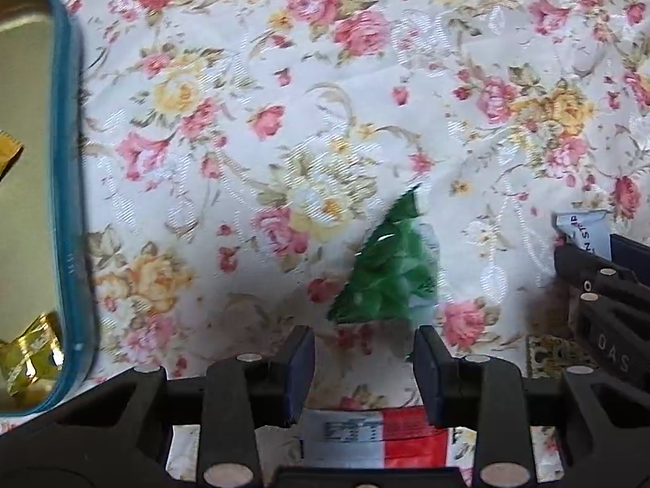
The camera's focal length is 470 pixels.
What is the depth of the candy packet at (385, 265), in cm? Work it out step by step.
Real span ≈ 4.8 cm
Opposite edges: (382, 322), (390, 207)
Span in the image = √((390 - 382)² + (322 - 207)²) = 115 px
Distance = focal length × real span / span in the image = 470 × 4.8 / 115 = 19.6 cm
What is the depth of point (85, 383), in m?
0.19
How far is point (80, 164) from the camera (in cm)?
19.7
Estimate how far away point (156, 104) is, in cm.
20.6
